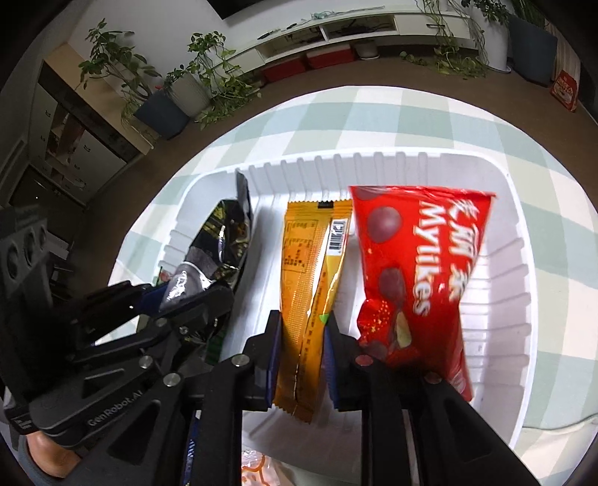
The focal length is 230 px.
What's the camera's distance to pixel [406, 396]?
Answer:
Somewhere near 2.4 inches.
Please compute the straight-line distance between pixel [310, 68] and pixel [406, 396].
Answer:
About 75.5 inches, straight-line.
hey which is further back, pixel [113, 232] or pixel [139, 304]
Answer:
I'd go with pixel [113, 232].
